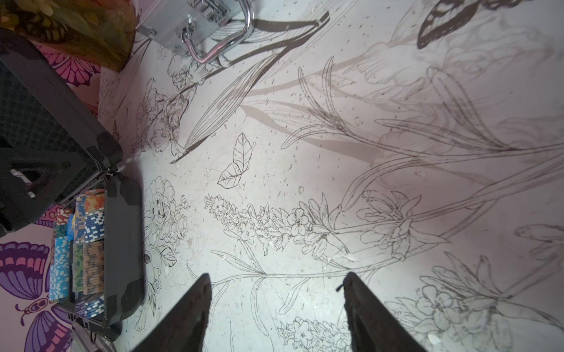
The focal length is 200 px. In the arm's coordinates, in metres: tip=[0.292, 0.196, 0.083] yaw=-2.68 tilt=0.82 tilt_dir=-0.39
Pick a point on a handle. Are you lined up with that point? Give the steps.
Handle: at (202, 57)
Spot straight below the gripper: (333, 252)
Offset right in the picture: about -0.163 m
Offset up in the picture: about 0.209 m
Picture right, in the arm's axes = (cos(yaw), sin(yaw)) = (cos(-2.68), sin(-2.68)) = (-0.895, -0.445)
Picture up, in the arm's axes = (-sin(yaw), cos(yaw)) = (0.445, -0.895)
Move = offset right * picture right + offset up * picture up = -0.163 * (-0.895, -0.445) + 0.209 * (0.445, -0.895) = (0.239, -0.115) m
New position = tip + move = (0.292, 0.196) + (0.239, -0.115) = (0.531, 0.081) m
Length of the move = sqrt(0.239^2 + (-0.115)^2) = 0.265 m
Lined up (within 0.02 m)? 0.265 >= 0.02, so no
